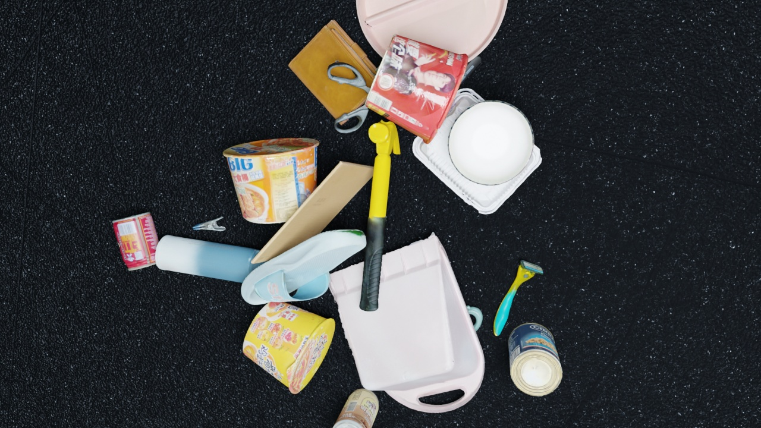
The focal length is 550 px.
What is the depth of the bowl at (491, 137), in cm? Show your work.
Opposite edges: (448, 142), (533, 142)
True size across the view: about 12.1 cm
Size in the image = 533 - 448 = 85 px
Distance = focal length * true size / size in the image = 550 * 12.1 / 85 = 78.3 cm
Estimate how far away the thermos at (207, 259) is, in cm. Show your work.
Opposite edges: (155, 248), (258, 265)
True size across the view: about 18.4 cm
Size in the image = sqrt((258 - 155)^2 + (265 - 248)^2) = 104 px
Distance = focal length * true size / size in the image = 550 * 18.4 / 104 = 97.3 cm
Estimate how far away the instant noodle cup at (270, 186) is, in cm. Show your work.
Opposite edges: (222, 153), (317, 153)
True size across the view: about 15.2 cm
Size in the image = 317 - 222 = 95 px
Distance = focal length * true size / size in the image = 550 * 15.2 / 95 = 88.0 cm
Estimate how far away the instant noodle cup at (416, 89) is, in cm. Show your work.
Opposite edges: (463, 54), (425, 143)
True size across the view: about 13.7 cm
Size in the image = sqrt((463 - 425)^2 + (143 - 54)^2) = 97 px
Distance = focal length * true size / size in the image = 550 * 13.7 / 97 = 77.7 cm
